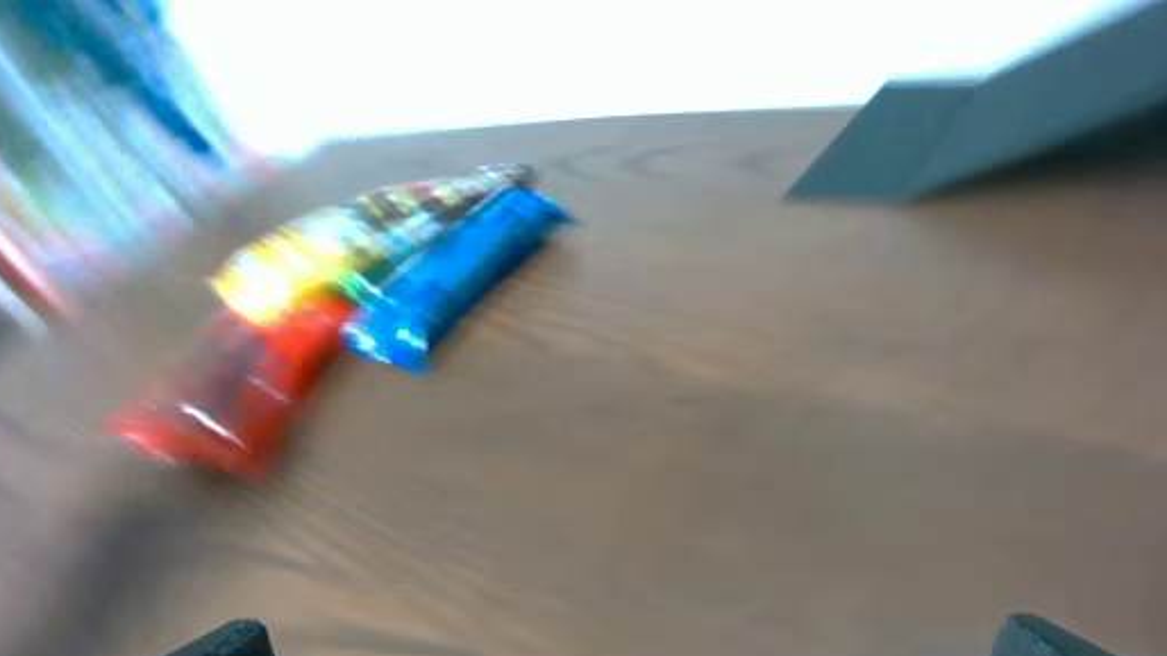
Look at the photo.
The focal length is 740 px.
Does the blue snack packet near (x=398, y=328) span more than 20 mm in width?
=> Yes.
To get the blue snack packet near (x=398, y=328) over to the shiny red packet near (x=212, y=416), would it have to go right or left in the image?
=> Left.
